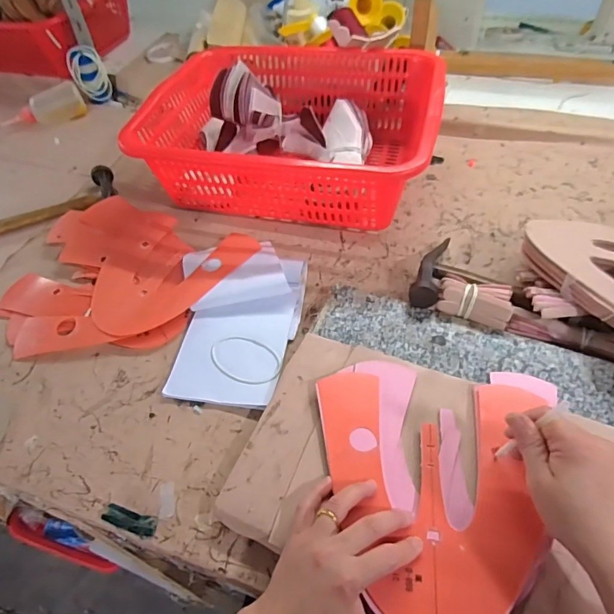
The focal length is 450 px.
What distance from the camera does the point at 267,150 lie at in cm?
77.4

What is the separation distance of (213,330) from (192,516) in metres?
0.210

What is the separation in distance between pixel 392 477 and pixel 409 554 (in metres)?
0.067

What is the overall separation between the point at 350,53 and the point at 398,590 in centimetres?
73.2

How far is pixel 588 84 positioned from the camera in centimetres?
81.8

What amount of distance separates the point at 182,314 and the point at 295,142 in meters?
0.352

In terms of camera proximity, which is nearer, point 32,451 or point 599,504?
point 599,504

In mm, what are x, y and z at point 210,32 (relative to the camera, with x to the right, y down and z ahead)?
(-183, -523, 859)

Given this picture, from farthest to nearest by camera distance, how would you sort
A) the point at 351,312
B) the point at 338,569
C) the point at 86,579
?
the point at 86,579 → the point at 351,312 → the point at 338,569

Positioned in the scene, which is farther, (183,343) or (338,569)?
(183,343)

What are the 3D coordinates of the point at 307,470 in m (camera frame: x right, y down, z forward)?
(0.000, 0.155, 0.427)

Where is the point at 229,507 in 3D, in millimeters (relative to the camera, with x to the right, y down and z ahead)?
(-70, 181, 407)

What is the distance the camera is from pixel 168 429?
18.97 inches

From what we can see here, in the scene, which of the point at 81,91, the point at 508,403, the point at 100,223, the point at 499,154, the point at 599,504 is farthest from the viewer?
the point at 81,91

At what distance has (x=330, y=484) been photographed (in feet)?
1.341

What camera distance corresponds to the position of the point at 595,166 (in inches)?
27.92

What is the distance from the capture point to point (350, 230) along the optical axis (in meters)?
0.660

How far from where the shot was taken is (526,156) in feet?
2.409

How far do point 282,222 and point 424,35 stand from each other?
375mm

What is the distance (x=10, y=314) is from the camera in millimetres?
581

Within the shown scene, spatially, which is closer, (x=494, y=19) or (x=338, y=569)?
(x=338, y=569)

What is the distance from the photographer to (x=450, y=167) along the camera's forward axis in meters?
0.730

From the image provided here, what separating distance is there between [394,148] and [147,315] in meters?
0.484
